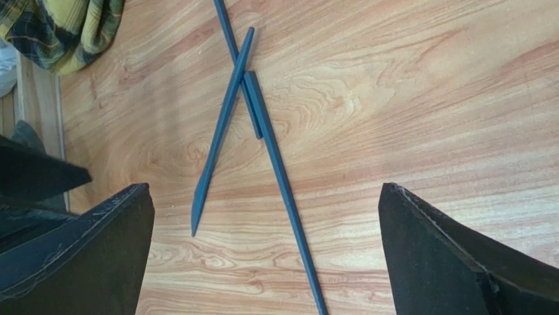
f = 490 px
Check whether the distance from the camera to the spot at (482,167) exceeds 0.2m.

yep

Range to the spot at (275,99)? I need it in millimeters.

346mm

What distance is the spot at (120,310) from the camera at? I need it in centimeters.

11.7cm

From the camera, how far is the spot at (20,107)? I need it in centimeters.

65.3cm

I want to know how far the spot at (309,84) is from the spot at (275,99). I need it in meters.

0.034m

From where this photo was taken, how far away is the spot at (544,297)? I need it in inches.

2.4in

